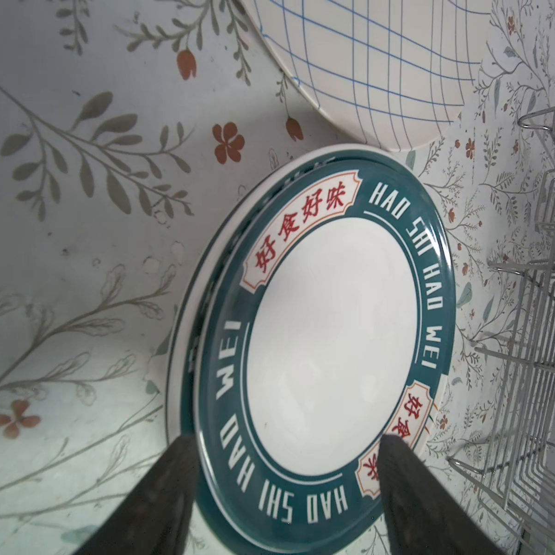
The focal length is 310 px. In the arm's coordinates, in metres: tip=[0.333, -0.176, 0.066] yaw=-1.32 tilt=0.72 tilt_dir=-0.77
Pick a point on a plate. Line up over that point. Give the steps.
Plate: at (383, 62)
Going straight down, the gripper lands at: (236, 399)
Offset right in the image ≈ 0.107 m
Offset up in the image ≈ 0.157 m
Image right, in the arm's axes = (cos(yaw), sin(yaw)) = (cos(-1.32), sin(-1.32)) = (0.248, -0.969)
Image up, in the arm's axes = (-sin(yaw), cos(yaw)) = (0.969, 0.248)
Move = offset right * image right + offset up * image up = 0.107 * (0.248, -0.969) + 0.157 * (0.969, 0.248) = (0.179, -0.065) m
Goal = tip + move = (0.333, -0.176) + (0.179, -0.065) = (0.512, -0.241) m
Length of the move = sqrt(0.179^2 + (-0.065)^2) = 0.190 m
Lined up to begin with (within 0.02 m)? 0.190 >= 0.02, so no
